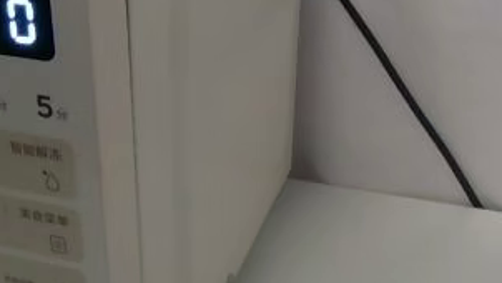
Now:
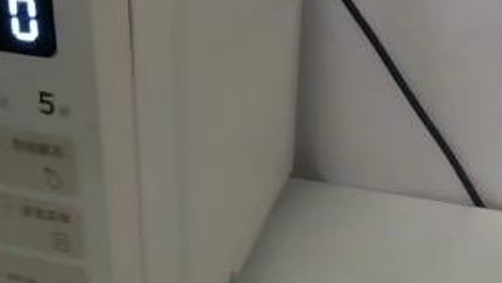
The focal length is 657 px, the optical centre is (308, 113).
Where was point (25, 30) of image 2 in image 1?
[23, 34]
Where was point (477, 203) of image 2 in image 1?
[475, 204]
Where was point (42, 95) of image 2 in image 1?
[40, 98]
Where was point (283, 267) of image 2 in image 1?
[281, 268]
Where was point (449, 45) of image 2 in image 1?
[447, 47]
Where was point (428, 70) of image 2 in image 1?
[426, 71]
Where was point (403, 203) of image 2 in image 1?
[401, 204]
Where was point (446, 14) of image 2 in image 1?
[444, 15]
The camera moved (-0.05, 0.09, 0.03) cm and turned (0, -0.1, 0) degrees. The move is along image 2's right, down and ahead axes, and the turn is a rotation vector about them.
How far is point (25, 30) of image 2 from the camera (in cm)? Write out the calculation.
Same point in image 1: (23, 34)
Lens distortion: small
Without the rotation = (23, 34) rotated by (0, 0.1, 0) degrees = (24, 34)
Disparity in y = 34 - 30 = 4 px, too small to triangulate
Estimated depth ≈ 20.3 cm
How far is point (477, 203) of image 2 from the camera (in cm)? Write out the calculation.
Same point in image 1: (475, 204)
Lens distortion: small
Without the rotation = (475, 204) rotated by (0, 0.1, 0) degrees = (476, 204)
Disparity in x = 476 - 477 = -1 px, too small to triangulate
Estimated depth ≈ 53.2 cm
